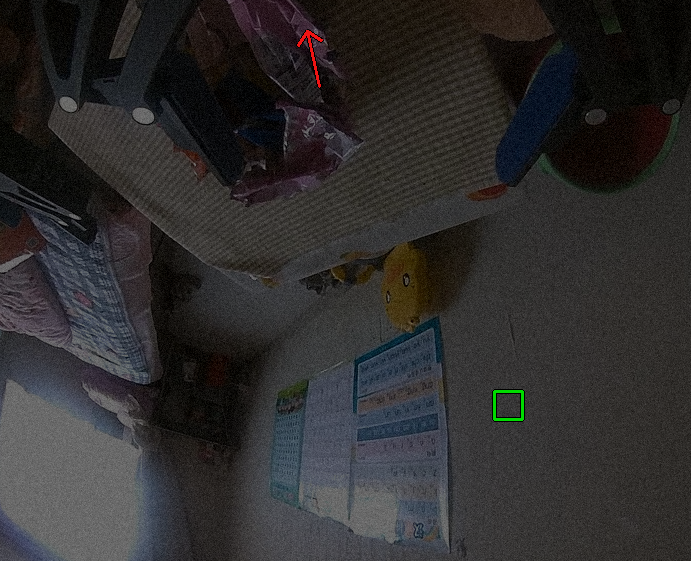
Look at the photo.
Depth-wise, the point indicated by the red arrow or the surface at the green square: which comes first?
the point indicated by the red arrow
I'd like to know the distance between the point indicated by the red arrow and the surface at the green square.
about 620 millimetres
